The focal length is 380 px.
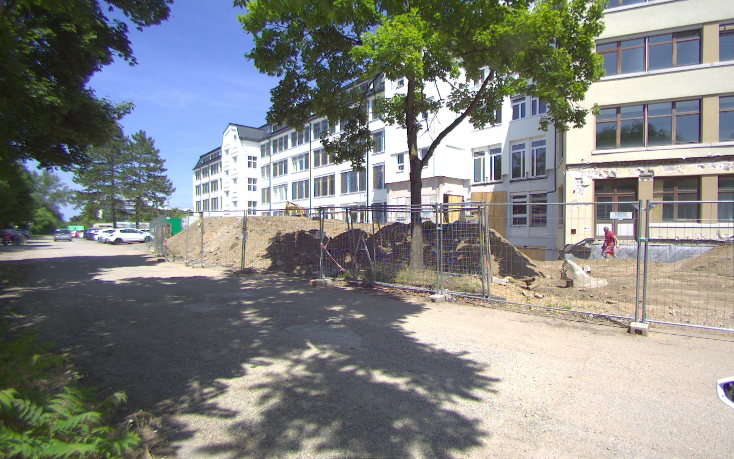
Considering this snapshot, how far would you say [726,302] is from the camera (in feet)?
26.7

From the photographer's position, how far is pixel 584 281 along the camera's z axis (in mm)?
10789

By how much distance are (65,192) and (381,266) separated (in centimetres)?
6572

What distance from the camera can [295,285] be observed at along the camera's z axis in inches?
373

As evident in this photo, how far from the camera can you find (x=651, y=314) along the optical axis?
668 cm

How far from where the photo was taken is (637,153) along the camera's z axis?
861 inches

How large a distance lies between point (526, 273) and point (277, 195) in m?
56.1

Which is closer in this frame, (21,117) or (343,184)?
(21,117)

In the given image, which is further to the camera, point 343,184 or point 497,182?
point 343,184

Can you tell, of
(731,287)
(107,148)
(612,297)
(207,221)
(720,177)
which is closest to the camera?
(612,297)

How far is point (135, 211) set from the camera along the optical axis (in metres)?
60.0

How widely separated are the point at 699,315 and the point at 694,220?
18746 mm

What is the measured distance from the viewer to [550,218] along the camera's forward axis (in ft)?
96.2

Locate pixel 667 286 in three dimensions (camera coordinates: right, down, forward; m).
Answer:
(8.10, 1.42, 10.25)

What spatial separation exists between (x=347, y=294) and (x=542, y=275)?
783cm

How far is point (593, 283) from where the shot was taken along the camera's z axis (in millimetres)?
10817

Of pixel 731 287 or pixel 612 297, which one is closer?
pixel 612 297

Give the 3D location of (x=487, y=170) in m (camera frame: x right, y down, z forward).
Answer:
(10.47, -5.32, 33.59)

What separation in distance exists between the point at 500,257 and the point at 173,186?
61980 millimetres

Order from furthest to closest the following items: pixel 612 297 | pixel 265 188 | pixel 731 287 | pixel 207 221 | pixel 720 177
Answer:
pixel 265 188 → pixel 720 177 → pixel 207 221 → pixel 731 287 → pixel 612 297

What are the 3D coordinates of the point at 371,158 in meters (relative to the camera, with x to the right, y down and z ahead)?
(0.24, -8.43, 44.91)

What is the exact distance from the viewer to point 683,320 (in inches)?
227

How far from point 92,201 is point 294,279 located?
57.8 m
